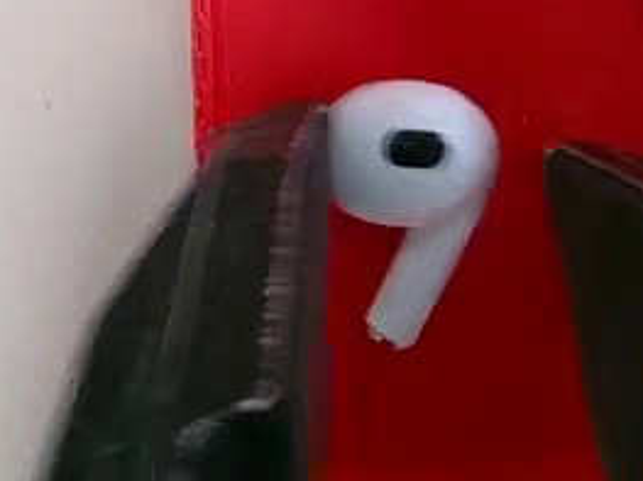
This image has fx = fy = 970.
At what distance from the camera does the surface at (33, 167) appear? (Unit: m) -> Close to 0.109 m.
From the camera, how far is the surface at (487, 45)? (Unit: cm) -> About 10.3 cm.
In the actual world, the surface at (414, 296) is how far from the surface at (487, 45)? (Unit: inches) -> Just about 1.1 in.
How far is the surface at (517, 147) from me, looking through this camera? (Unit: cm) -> The depth is 10.8 cm.
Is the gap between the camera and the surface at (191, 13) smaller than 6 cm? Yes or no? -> no
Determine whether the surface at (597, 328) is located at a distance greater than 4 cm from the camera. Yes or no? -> yes
